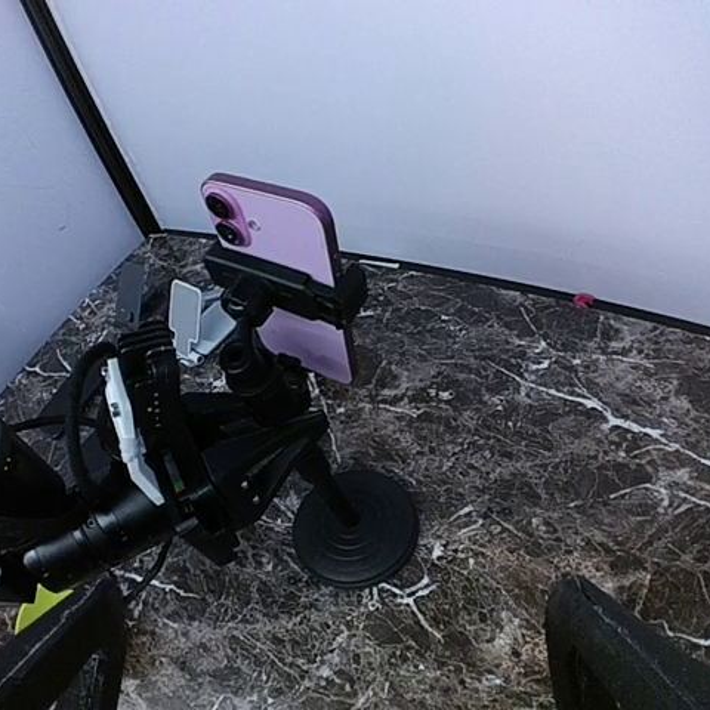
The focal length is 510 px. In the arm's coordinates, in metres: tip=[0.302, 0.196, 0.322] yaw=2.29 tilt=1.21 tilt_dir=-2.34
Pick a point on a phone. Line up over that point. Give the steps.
Phone: at (274, 222)
Where the gripper would land: (430, 703)
Offset right in the image ≈ -0.031 m
Offset up in the image ≈ 0.174 m
Image right, in the arm's axes = (cos(yaw), sin(yaw)) = (cos(2.29), sin(2.29)) = (-0.659, 0.752)
Image up, in the arm's axes = (-sin(yaw), cos(yaw)) = (-0.752, -0.659)
Move = offset right × image right + offset up × image up = -0.031 × (-0.659, 0.752) + 0.174 × (-0.752, -0.659) = (-0.110, -0.138) m
Goal = tip + move = (0.302, 0.196) + (-0.110, -0.138) = (0.192, 0.058) m
Length of the move = √((-0.110)² + (-0.138)²) = 0.176 m
Lined up before the move (within 0.02 m)? 0.176 ≥ 0.02, so no
